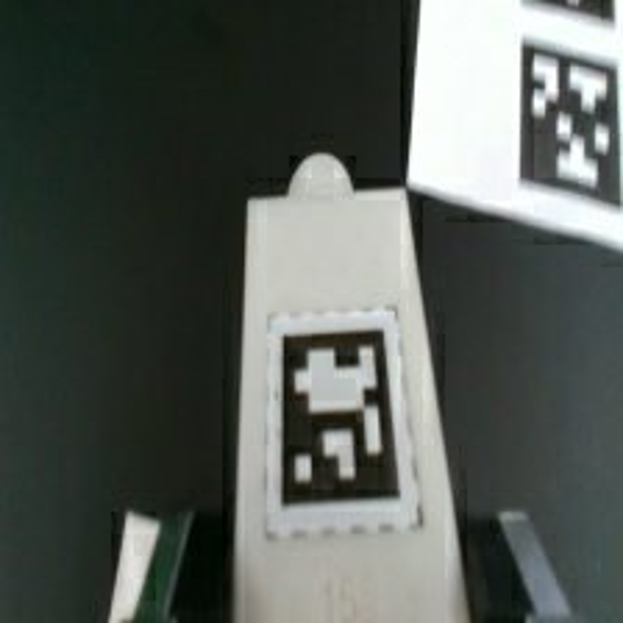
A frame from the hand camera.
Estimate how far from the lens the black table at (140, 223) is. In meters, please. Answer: Roughly 0.206 m
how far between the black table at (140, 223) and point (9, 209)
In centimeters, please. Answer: Roughly 6.3 cm
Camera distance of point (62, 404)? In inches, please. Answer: Roughly 7.5 in
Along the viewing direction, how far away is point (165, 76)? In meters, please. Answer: Roughly 0.221 m
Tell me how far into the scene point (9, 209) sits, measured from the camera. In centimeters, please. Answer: Roughly 20.8 cm
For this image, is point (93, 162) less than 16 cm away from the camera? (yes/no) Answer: No
